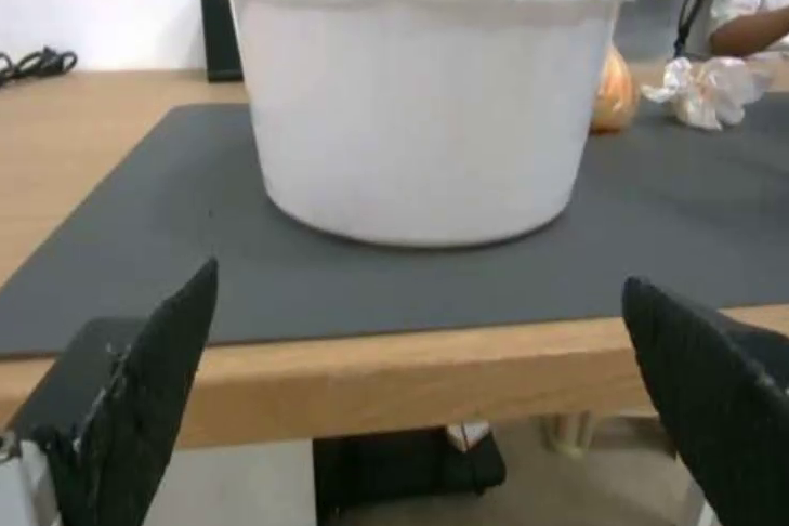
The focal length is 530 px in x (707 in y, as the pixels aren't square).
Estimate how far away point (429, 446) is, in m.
1.315
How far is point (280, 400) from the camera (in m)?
0.210
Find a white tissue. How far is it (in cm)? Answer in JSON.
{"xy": [708, 94], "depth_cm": 46.5}
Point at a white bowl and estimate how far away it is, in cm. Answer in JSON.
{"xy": [422, 105], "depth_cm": 23.6}
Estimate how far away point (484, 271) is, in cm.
26.1
